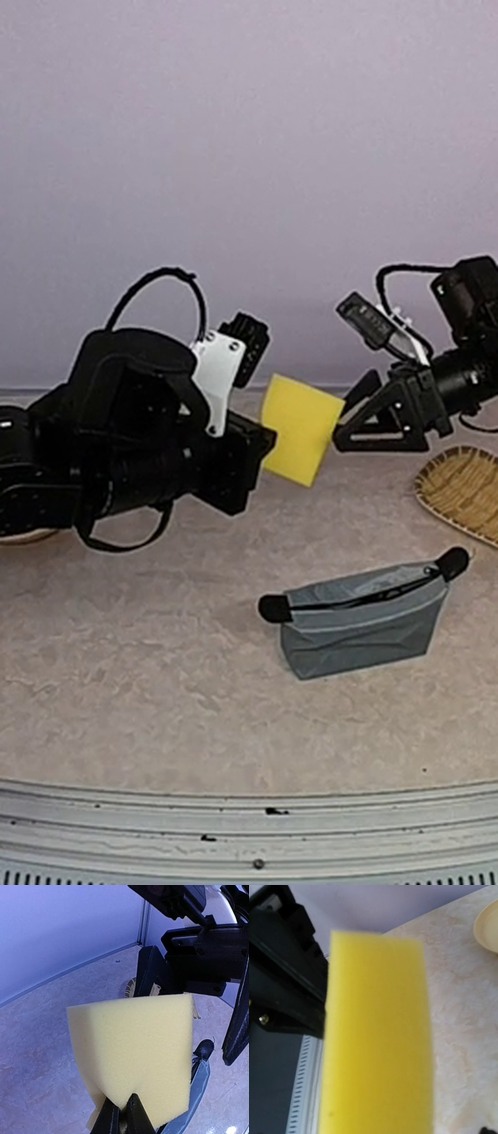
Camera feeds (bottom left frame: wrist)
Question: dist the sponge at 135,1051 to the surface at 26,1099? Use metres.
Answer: Straight line: 0.367m.

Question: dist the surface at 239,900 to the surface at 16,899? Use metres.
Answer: Straight line: 0.497m.

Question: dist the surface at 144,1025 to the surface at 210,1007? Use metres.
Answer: Straight line: 0.530m.

